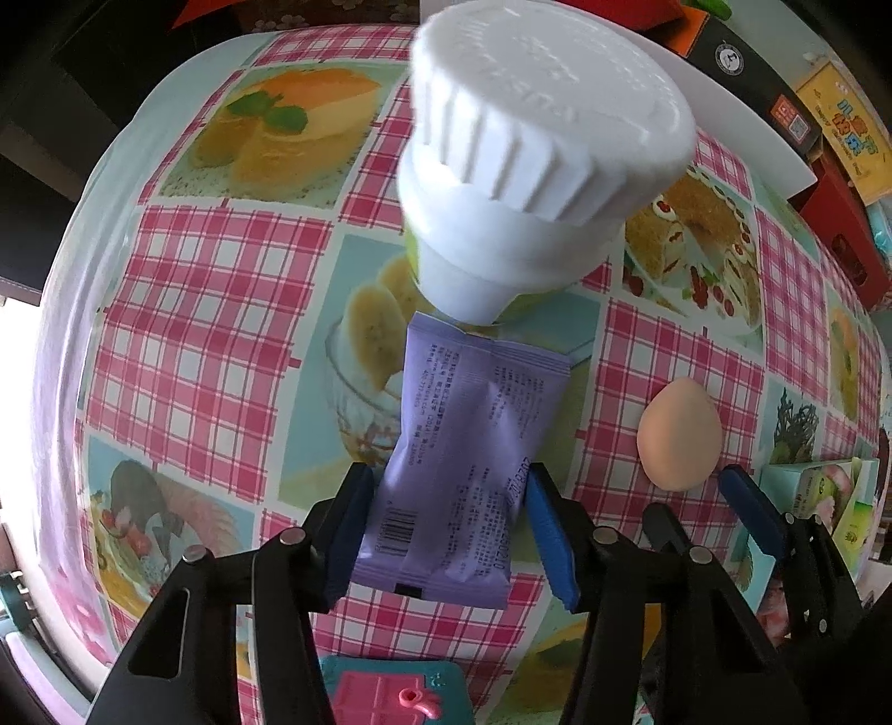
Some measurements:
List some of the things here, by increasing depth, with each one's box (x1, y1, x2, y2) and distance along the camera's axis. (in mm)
purple snack packet: [352, 313, 570, 608]; 97 mm
brown egg: [637, 378, 723, 491]; 108 mm

